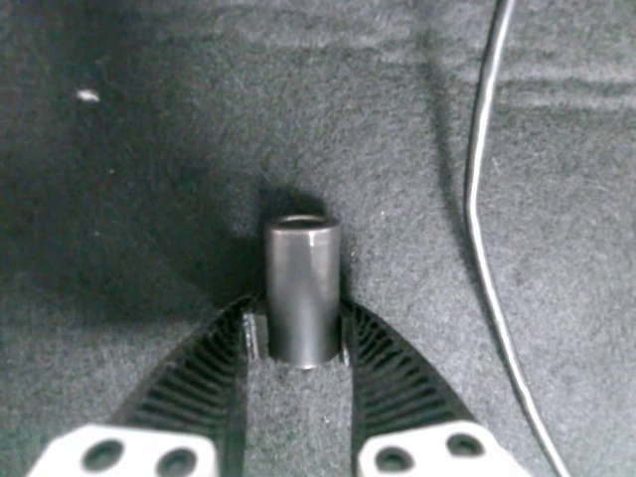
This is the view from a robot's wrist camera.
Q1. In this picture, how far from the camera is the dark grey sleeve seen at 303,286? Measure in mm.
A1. Maybe 108 mm.

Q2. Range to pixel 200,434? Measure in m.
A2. Roughly 0.080 m from the viewpoint.

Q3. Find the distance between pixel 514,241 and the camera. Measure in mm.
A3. The depth is 125 mm.

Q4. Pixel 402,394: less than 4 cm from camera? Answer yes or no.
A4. no

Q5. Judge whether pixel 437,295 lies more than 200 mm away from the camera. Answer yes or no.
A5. no

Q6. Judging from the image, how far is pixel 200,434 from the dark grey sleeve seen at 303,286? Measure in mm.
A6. That's roughly 40 mm.

